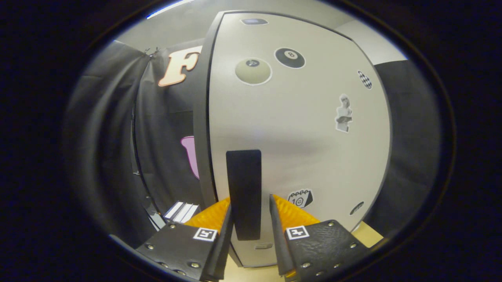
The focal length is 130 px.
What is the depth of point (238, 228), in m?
0.109
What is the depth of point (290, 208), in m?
0.095
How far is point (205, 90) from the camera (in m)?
0.113
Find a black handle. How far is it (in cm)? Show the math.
Position in the image: (243, 188)
Edges: (229, 195), (261, 195)
Size in pixels = 261 - 229 = 32 px
Actual size ~ 2.9 cm
Depth = focal length * actual size / size in pixels = 130 * 2.9 / 32 = 11.8 cm
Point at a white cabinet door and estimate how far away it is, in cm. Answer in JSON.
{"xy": [298, 129], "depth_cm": 12.7}
